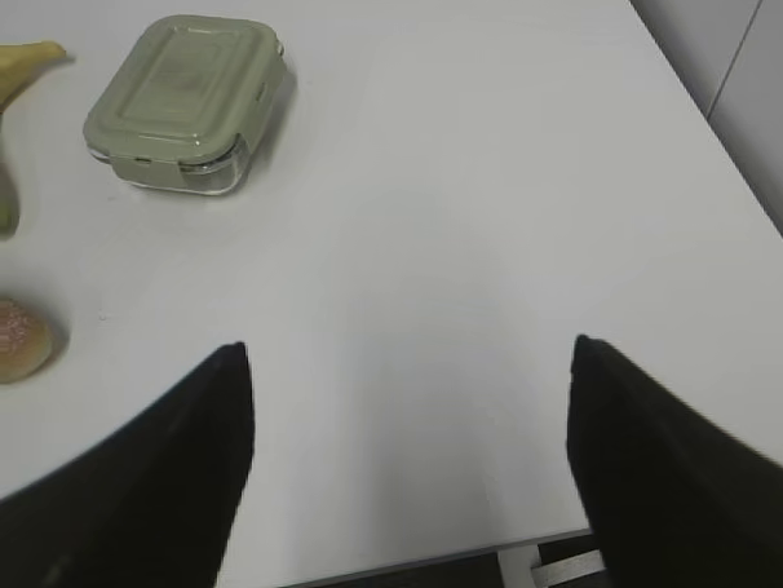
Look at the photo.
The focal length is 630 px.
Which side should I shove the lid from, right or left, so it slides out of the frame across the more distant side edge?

left

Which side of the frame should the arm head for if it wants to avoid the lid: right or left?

right

